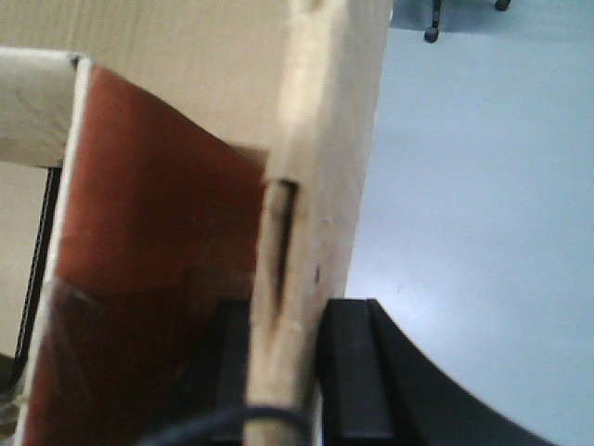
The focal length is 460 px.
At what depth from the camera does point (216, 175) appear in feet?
0.557

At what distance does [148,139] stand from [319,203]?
0.055 metres

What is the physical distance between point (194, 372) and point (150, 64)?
0.809 ft

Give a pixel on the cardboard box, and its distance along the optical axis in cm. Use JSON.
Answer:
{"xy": [326, 140], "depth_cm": 8.9}

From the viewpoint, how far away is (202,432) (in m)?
0.070

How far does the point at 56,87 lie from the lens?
0.379ft

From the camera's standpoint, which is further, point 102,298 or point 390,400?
point 102,298

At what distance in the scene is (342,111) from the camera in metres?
0.107

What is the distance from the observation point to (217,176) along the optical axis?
0.560 feet

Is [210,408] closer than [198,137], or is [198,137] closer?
[210,408]

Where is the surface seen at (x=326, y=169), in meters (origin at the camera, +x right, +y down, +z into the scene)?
(0.006, -0.008, 0.095)

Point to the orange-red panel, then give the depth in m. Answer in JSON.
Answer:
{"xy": [157, 187], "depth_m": 0.128}

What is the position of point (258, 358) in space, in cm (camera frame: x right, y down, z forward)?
(-0.7, 2.7, 8.3)

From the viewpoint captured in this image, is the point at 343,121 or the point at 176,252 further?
the point at 176,252

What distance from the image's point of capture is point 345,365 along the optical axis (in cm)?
8.6

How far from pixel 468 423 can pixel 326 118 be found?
0.182 feet

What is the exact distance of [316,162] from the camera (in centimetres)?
8.4

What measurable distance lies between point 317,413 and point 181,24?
0.257 m

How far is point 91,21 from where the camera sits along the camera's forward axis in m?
0.294
